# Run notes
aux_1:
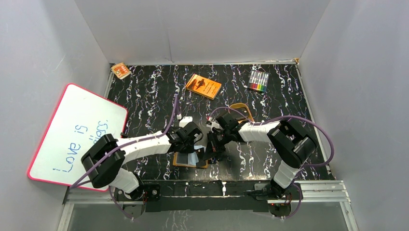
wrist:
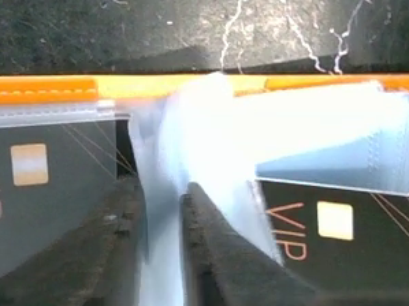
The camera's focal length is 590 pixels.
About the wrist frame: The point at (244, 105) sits 14.8 cm from the camera.
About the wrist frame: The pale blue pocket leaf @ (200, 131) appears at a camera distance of 14.4 cm.
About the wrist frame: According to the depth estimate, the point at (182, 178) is 14.7 cm from the camera.
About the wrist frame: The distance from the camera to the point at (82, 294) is 7.8 cm.
